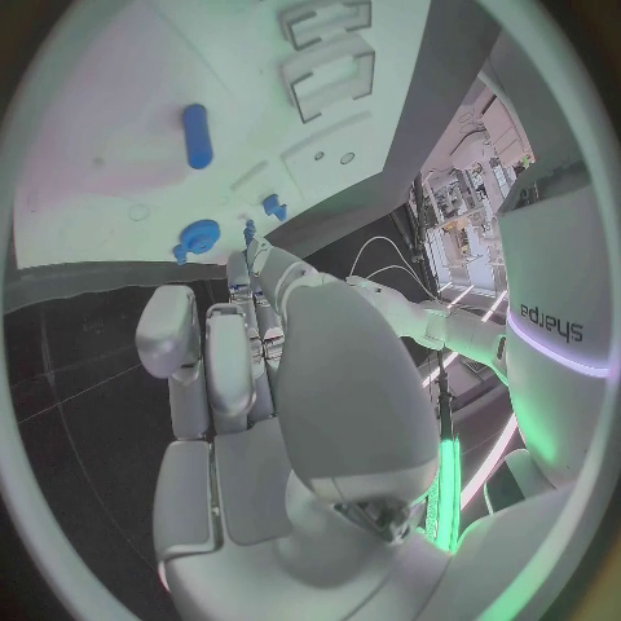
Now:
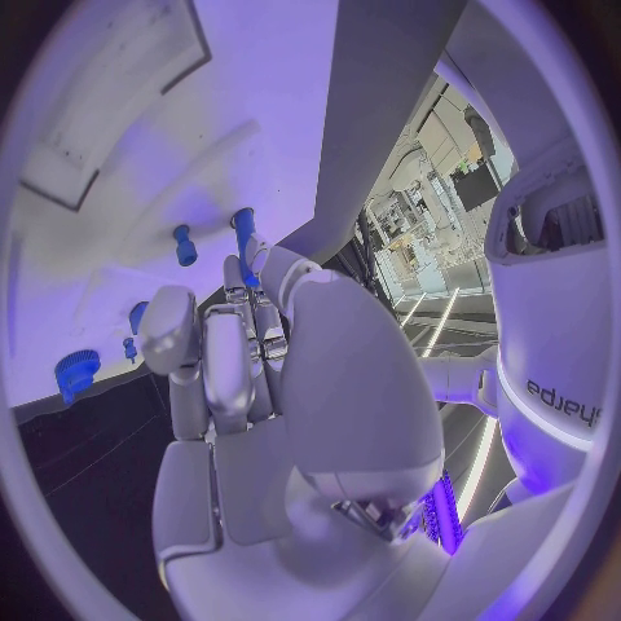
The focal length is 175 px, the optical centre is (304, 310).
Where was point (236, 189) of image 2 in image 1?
[346, 142]
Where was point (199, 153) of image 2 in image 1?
[339, 120]
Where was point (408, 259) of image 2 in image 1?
[460, 244]
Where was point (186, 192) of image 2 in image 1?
[327, 136]
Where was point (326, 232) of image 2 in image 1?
[387, 187]
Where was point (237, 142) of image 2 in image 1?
[355, 119]
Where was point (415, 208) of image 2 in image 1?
[475, 193]
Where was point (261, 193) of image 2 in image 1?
[357, 147]
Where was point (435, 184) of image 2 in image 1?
[497, 172]
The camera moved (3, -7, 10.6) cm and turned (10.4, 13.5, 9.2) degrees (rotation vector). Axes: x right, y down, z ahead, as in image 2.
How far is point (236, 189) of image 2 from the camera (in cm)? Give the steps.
In image 1: (346, 142)
Lens distortion: too large to triangulate
Depth by eye ~ 10.8 cm
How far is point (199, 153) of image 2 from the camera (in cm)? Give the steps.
In image 1: (339, 120)
Lens distortion: too large to triangulate
Depth by eye ~ 6.8 cm
